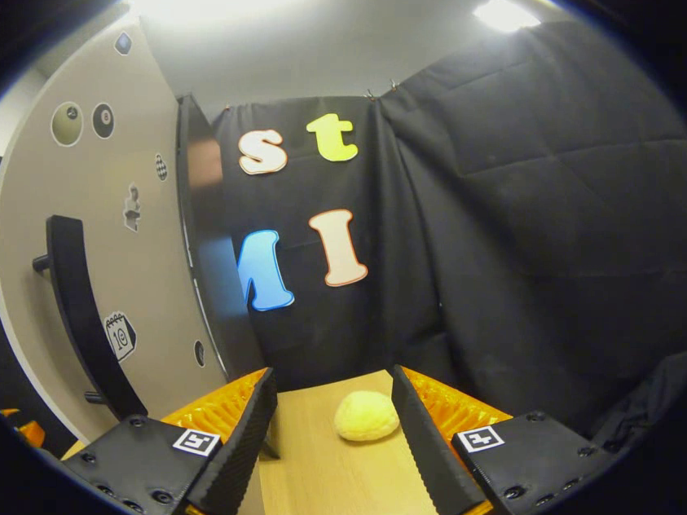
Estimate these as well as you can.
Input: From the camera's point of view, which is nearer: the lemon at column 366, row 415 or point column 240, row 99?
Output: The lemon at column 366, row 415
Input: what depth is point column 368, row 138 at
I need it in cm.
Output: 45.2 centimeters
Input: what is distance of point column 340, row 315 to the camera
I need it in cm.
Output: 44.0 centimeters
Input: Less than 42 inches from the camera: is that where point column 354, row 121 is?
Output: Yes
